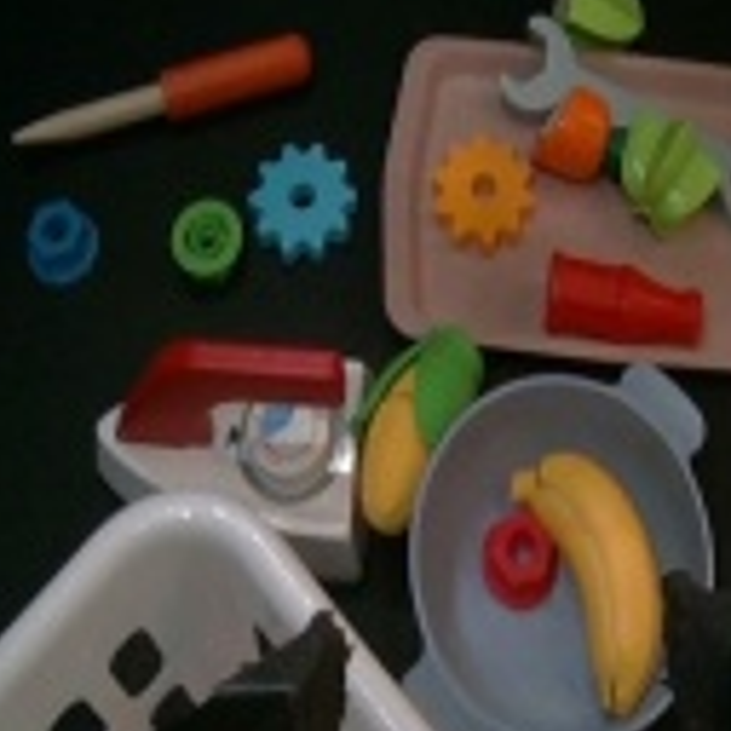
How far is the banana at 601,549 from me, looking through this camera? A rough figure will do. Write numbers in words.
Three hundred fifty-seven millimetres.
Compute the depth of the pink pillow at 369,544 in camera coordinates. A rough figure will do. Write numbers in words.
No pink pillow in this image.
